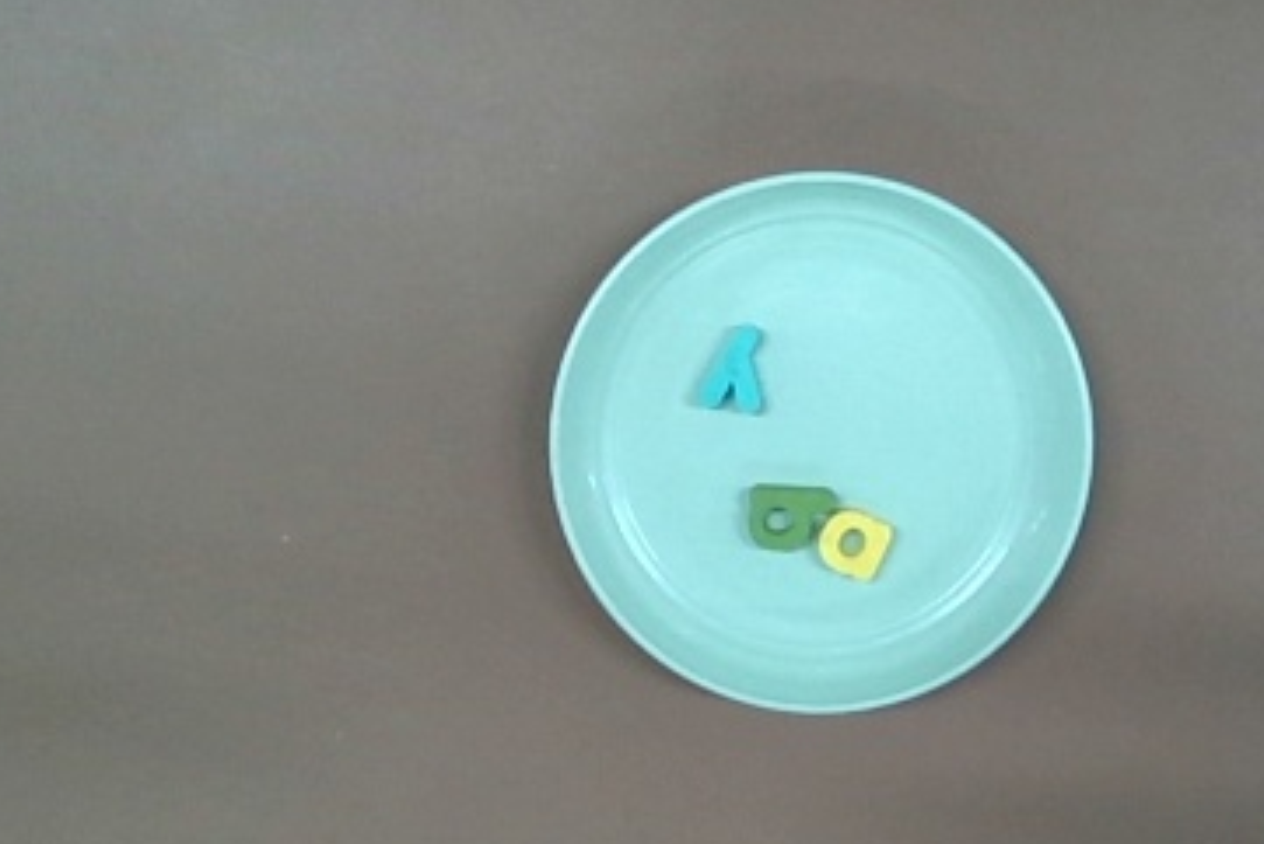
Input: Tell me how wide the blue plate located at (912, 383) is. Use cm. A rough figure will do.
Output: Approx. 20 centimetres
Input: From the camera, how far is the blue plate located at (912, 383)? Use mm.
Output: Approx. 509 millimetres
